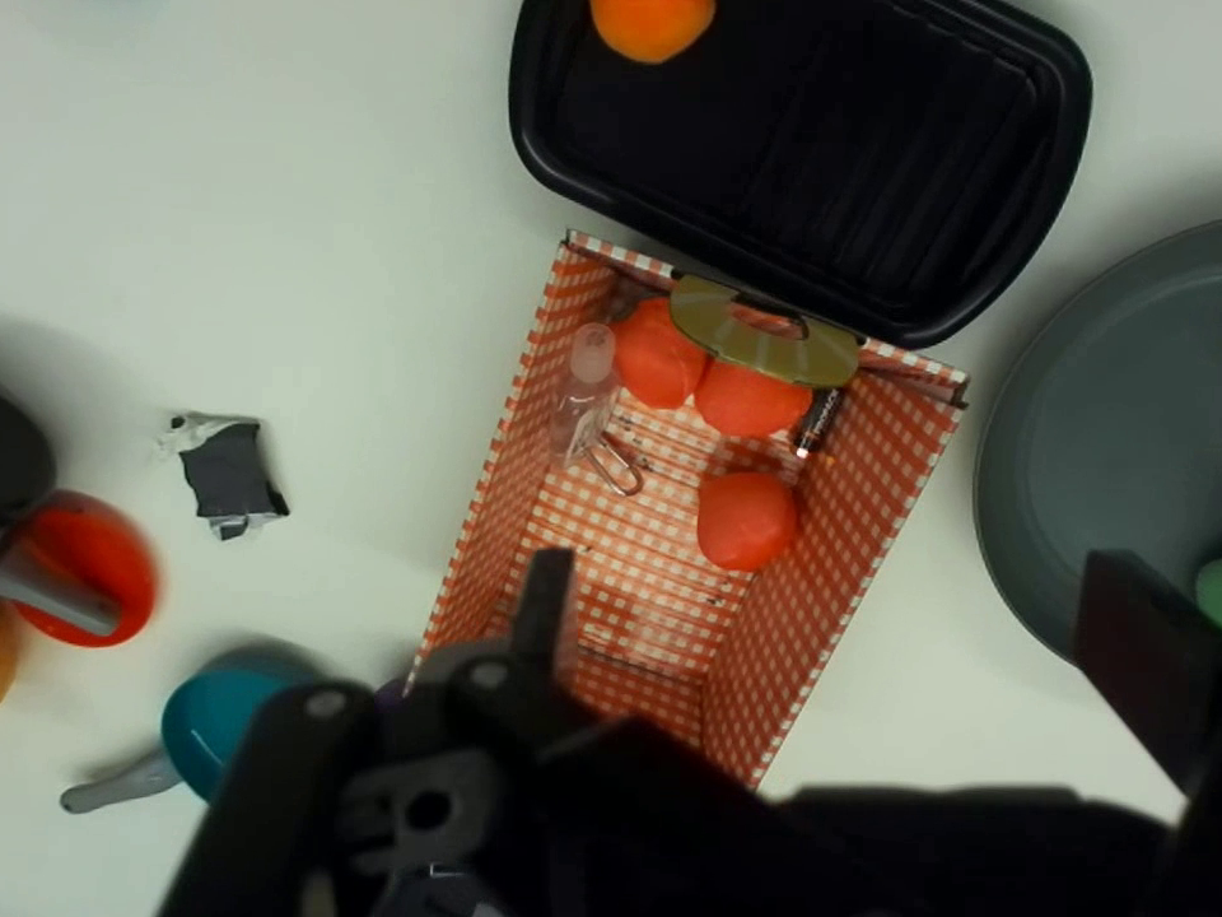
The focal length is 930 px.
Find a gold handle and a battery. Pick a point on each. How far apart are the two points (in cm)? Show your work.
Gold handle: at (716, 317), depth ≈ 36.6 cm
Battery: at (819, 420), depth ≈ 47.8 cm
Gap across the image ≈ 7.1 cm
Depth gap = 47.8 - 36.6 = 11.2 cm
Straight-line distance = √(gap across the image² + depth gap²) = √(7.1² + 11.2²) = 13.3 cm
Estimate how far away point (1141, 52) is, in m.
0.422
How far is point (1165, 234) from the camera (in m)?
0.448
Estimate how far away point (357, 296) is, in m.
0.497
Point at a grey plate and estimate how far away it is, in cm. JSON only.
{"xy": [1123, 382], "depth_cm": 46.8}
